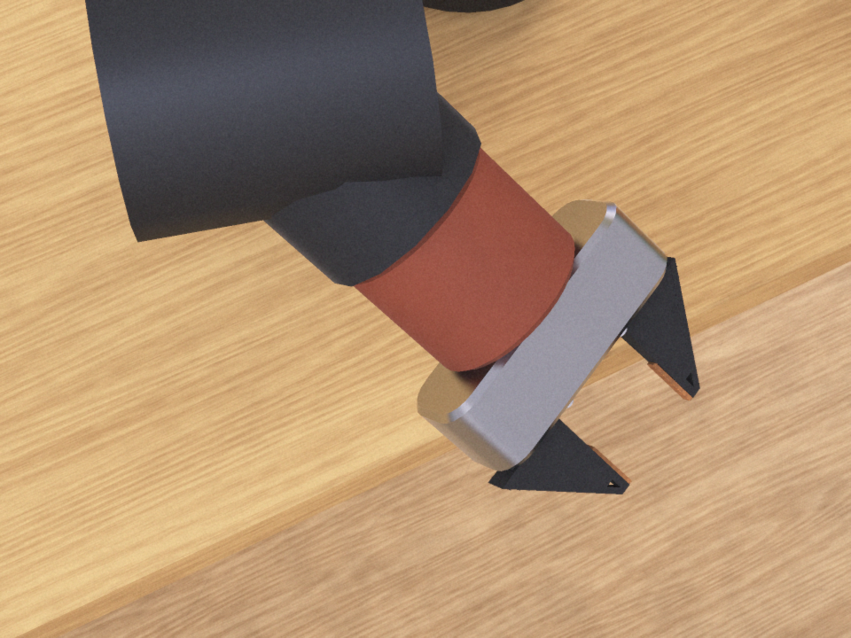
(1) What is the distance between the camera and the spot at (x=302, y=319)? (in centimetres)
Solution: That's 80.6 centimetres.
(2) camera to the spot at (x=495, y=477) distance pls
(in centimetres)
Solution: About 64.6 centimetres.
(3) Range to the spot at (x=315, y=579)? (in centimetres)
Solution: 167.2 centimetres from the camera.
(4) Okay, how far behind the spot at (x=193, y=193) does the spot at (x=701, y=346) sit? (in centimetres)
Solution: It's 122.3 centimetres farther away.
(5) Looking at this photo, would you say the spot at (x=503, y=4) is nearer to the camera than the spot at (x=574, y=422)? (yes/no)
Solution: yes
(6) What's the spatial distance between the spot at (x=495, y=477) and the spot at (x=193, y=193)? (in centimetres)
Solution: Straight line: 16.9 centimetres.
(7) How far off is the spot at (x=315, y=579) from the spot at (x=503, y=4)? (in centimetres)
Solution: I get 91.3 centimetres.
